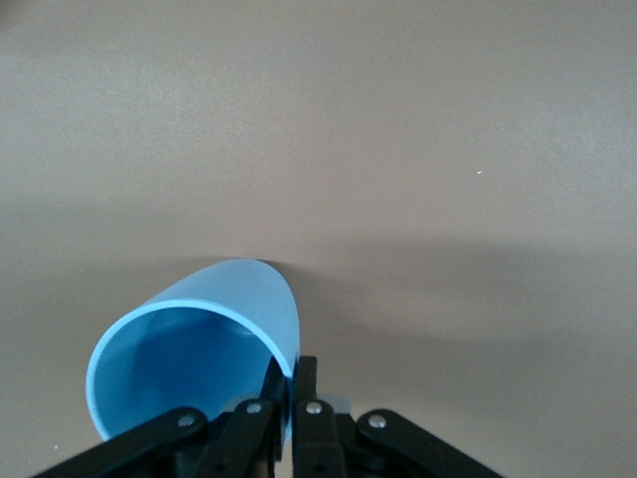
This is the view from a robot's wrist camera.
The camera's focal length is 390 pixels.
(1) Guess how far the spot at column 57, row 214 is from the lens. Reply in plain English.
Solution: The spot at column 57, row 214 appears at a camera distance of 23.9 centimeters.
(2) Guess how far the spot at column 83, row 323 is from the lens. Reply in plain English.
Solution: The spot at column 83, row 323 appears at a camera distance of 25.1 centimeters.
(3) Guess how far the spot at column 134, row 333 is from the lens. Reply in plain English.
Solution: The spot at column 134, row 333 appears at a camera distance of 17.2 centimeters.
